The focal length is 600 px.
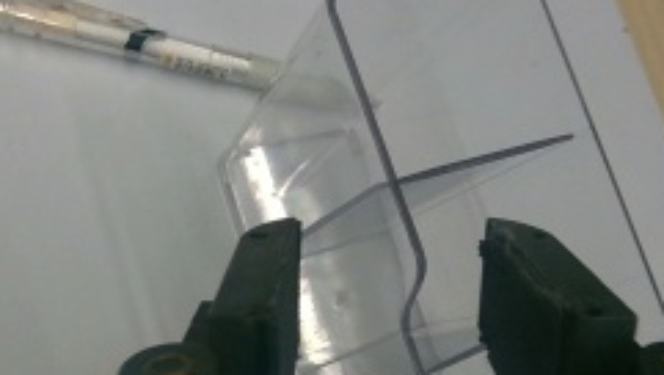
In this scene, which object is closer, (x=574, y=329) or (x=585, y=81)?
(x=574, y=329)

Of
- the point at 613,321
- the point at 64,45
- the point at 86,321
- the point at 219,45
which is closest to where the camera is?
the point at 613,321

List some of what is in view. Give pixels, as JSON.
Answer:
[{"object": "clear plastic organizer", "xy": [444, 263]}]

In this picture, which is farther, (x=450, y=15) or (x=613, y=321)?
(x=450, y=15)

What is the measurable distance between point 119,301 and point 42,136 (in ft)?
0.19

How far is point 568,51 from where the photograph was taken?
308 millimetres

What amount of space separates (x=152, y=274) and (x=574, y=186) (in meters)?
0.13

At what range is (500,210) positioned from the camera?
0.560 ft

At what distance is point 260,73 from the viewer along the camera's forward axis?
222 mm

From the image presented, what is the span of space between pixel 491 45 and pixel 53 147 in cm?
13.8

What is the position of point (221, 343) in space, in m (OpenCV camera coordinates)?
(-0.013, 0.019, 0.072)

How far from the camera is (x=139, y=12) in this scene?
21.9 centimetres

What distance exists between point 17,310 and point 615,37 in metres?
0.31

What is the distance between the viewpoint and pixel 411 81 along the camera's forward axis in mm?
193

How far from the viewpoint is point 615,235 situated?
14.6 cm

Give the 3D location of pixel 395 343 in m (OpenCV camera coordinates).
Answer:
(0.013, 0.033, 0.123)

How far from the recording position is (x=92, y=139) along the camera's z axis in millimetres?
199

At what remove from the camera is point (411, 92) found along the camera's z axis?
196 mm
